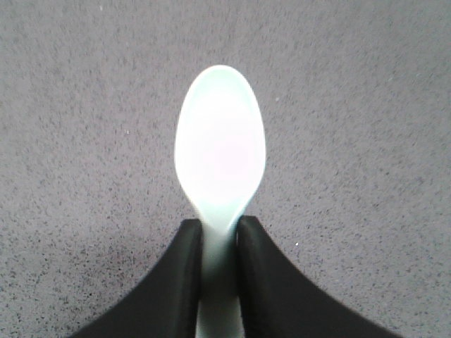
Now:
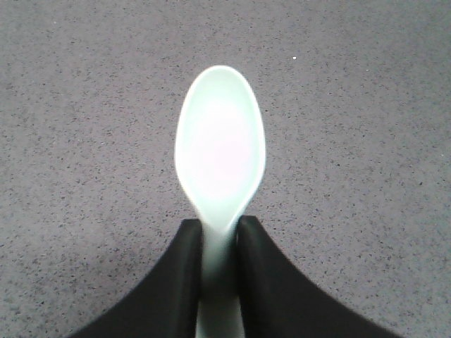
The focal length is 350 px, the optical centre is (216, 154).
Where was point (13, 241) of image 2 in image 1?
[60, 234]
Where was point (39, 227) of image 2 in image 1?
[86, 222]
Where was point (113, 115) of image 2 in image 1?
[160, 112]
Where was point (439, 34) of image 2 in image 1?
out of view
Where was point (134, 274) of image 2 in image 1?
hidden
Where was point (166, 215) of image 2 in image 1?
hidden
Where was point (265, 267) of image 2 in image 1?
on the gripper
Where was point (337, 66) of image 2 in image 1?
[386, 73]
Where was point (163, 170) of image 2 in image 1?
hidden
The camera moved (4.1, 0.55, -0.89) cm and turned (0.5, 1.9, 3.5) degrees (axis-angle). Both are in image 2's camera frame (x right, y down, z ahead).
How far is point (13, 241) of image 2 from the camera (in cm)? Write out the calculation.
Same point in image 1: (60, 234)
Lens distortion: small
Without the rotation = (60, 234) rotated by (-0.5, -1.9, -3.5) degrees = (51, 248)
Disparity in x = 51 − 13 = 38 px
Pixels from centre = 51 − 216 = -165 px
Depth = (focal length × move right − pixels from centre × move ahead) / disparity = (350 × 4.1 − (-165) × (-0.89)) / 38 = (1435 − 146.85) / 38 = 1288.15 / 38 = 33.9 cm
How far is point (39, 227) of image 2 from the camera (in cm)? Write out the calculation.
Same point in image 1: (86, 222)
Lens distortion: small
Without the rotation = (86, 222) rotated by (-0.5, -1.9, -3.5) degrees = (77, 234)
Disparity in x = 77 − 39 = 38 px
Pixels from centre = 77 − 216 = -139 px
Depth = (focal length × move right − pixels from centre × move ahead) / disparity = (350 × 4.1 − (-139) × (-0.89)) / 38 = (1435 − 123.71) / 38 = 1311.29 / 38 = 34.5 cm
